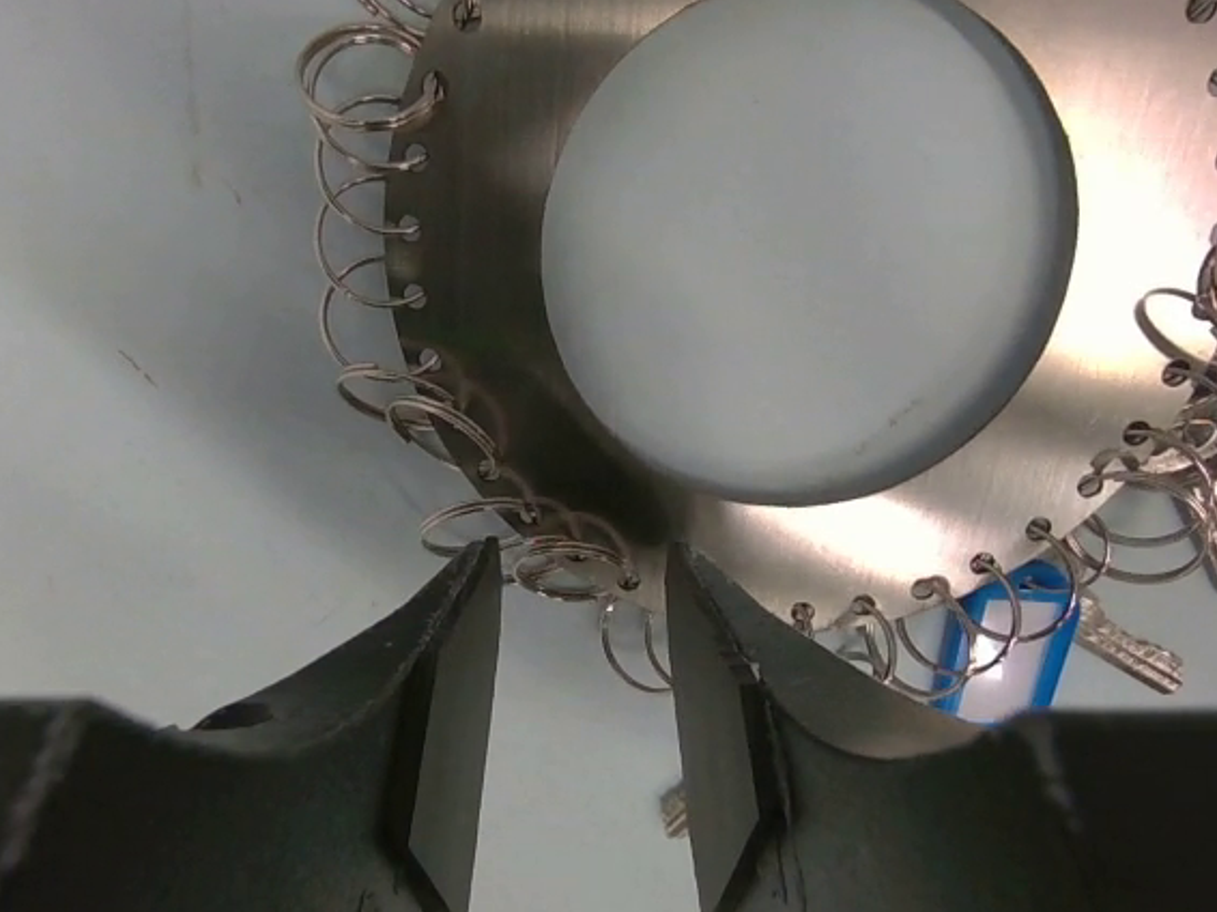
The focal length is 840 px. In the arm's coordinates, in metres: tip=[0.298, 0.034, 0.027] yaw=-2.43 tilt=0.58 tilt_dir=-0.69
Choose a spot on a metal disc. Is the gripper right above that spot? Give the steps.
Metal disc: pixel (1093, 18)
Going straight down, the gripper lands at: (593, 530)
Gap right in the picture ≈ 0.078 m
Gap up in the picture ≈ 0.089 m
Picture right, in the arm's axes = (cos(yaw), sin(yaw)) = (cos(-2.43), sin(-2.43)) = (-0.757, -0.653)
Picture up, in the arm's axes = (-sin(yaw), cos(yaw)) = (0.653, -0.757)
Move = gap right × picture right + gap up × picture up = 0.078 × (-0.757, -0.653) + 0.089 × (0.653, -0.757) = (-0.001, -0.118) m
Target = tip + move = (0.298, 0.034) + (-0.001, -0.118) = (0.297, -0.084) m
Length of the move = √((-0.001)² + (-0.118)²) = 0.118 m
Lined up (within 0.02 m)? 0.118 ≥ 0.02, so no
